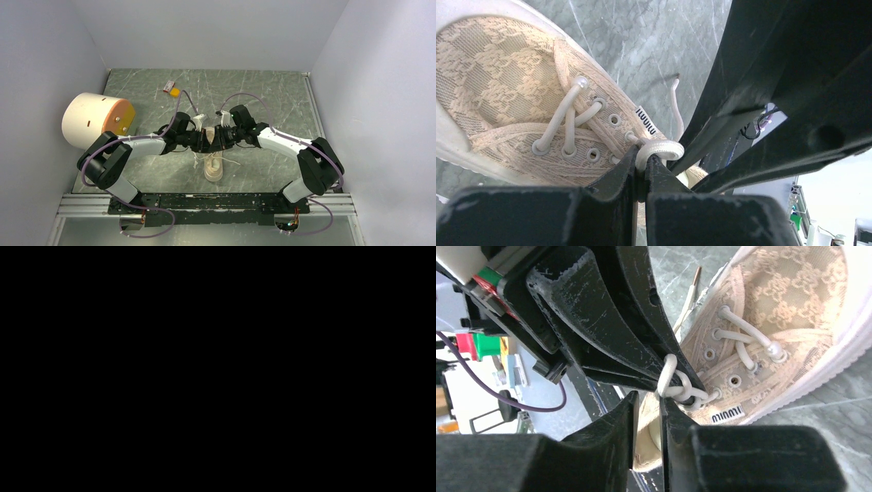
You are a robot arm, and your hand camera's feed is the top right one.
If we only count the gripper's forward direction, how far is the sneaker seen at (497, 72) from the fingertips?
1.0 cm.
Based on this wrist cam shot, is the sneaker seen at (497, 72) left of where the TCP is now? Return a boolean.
True
